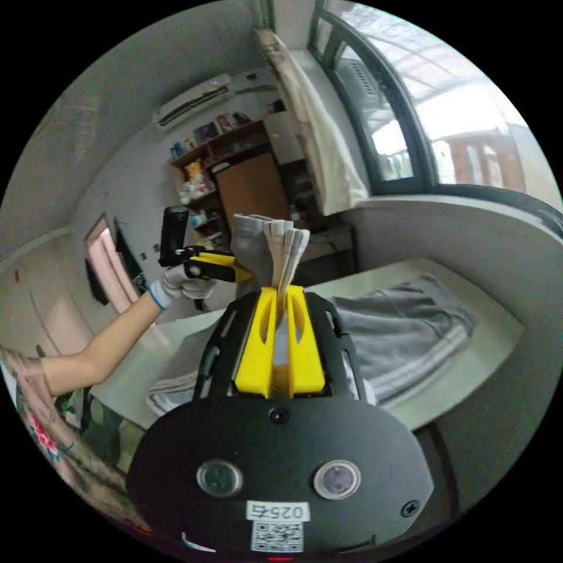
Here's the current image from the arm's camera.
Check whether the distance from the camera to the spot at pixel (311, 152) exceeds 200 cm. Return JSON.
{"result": false}
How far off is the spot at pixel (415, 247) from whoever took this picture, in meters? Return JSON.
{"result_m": 0.530}
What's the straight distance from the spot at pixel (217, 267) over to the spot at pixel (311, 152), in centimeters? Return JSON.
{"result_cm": 101.9}
